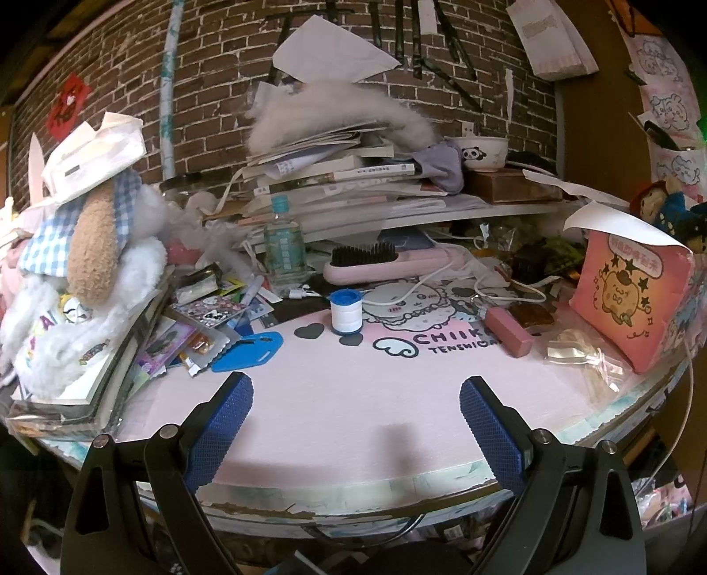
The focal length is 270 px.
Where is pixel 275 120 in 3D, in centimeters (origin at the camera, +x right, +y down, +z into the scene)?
(-14.6, -34.2, 41.5)

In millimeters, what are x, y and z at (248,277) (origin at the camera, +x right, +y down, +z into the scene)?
(-144, -34, 355)

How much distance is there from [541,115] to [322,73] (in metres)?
0.688

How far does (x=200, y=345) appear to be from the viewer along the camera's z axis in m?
0.217

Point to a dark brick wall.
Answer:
(212, 84)

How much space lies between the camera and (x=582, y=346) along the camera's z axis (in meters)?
0.189

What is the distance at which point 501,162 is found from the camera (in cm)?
37.7

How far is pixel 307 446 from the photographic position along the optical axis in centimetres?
15.1

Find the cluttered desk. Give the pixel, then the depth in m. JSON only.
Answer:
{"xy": [353, 411], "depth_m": 0.175}

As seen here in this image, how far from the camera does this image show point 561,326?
0.787 feet

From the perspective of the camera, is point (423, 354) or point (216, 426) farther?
point (423, 354)

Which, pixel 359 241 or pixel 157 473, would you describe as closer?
pixel 157 473

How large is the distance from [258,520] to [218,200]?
50.0 cm

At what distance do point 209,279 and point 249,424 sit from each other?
0.643ft

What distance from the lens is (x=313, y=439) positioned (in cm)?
15.6

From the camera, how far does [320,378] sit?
0.204 metres

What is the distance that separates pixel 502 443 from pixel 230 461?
15.2cm

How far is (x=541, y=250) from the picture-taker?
336 millimetres

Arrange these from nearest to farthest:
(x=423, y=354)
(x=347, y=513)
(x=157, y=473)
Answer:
(x=157, y=473) → (x=347, y=513) → (x=423, y=354)
